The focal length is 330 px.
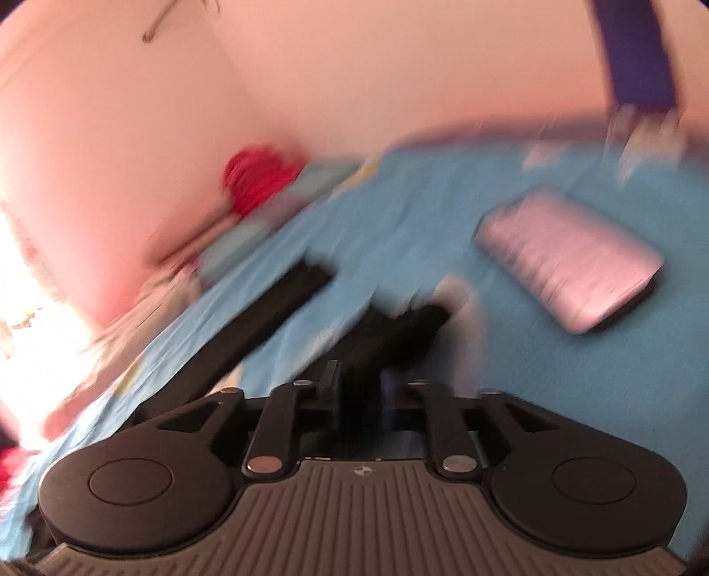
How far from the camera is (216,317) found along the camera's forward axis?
19.00 inches

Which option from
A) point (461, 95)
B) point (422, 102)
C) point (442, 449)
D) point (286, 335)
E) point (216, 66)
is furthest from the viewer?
point (216, 66)

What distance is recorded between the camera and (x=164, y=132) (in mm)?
1283

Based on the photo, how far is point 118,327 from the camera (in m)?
1.12

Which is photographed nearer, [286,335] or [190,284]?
[286,335]

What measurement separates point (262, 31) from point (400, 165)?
3.064 feet

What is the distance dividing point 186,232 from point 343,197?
0.93m

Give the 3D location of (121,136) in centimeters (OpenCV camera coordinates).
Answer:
(-117.6, -73.4, 118.2)

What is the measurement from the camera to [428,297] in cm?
25.4

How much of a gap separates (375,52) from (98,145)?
1410 mm

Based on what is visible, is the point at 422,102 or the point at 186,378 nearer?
the point at 186,378

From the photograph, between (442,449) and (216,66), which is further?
(216,66)

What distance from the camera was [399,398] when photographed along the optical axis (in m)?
0.09

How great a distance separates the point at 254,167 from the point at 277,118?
286 millimetres

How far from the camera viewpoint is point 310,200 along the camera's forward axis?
3.553 ft

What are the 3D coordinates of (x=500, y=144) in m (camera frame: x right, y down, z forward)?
(0.217, -0.224, 0.456)

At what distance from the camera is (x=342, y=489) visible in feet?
0.17

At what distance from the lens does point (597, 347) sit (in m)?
0.14

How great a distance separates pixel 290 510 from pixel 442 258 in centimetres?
26.6

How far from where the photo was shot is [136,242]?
133.4cm

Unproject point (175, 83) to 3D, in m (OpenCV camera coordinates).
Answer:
(-0.932, -1.019, 1.239)

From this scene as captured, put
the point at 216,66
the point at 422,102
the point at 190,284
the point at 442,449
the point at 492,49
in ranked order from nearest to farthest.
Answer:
the point at 442,449
the point at 492,49
the point at 422,102
the point at 190,284
the point at 216,66

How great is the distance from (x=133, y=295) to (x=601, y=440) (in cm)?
177.4
